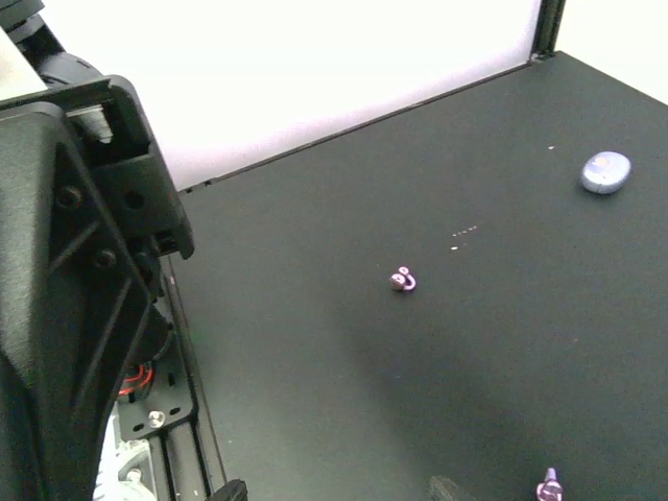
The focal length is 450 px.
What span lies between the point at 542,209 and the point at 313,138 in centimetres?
37.7

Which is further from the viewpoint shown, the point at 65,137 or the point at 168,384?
the point at 168,384

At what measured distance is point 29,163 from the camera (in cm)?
10.2

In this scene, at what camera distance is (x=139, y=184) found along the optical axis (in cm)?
13.9

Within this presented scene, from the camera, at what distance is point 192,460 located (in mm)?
395

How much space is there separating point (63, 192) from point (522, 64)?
888 millimetres

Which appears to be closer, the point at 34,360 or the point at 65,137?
the point at 34,360

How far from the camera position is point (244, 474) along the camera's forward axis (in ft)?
1.260

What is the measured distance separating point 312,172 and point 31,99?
20.88 inches

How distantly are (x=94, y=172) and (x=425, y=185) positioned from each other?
0.506m

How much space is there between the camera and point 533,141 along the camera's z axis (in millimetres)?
626

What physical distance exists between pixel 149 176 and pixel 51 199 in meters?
0.038

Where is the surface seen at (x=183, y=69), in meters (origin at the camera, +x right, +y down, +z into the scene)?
(-0.200, -0.240, 0.595)

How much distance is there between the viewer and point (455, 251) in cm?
51.7

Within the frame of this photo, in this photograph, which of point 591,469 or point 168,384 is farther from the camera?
point 168,384

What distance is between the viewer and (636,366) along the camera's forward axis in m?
0.404

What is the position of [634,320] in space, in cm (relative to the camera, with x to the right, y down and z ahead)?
(28.7, 6.7, 43.3)

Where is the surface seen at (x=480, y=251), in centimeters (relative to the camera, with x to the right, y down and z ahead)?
(16.5, 0.1, 51.2)

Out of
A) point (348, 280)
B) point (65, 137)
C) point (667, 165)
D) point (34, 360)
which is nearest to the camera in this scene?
point (34, 360)

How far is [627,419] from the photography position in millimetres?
376

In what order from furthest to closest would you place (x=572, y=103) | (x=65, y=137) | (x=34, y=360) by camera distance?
1. (x=572, y=103)
2. (x=65, y=137)
3. (x=34, y=360)

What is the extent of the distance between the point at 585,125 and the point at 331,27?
1.258 ft

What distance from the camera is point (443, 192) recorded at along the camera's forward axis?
58.2 cm
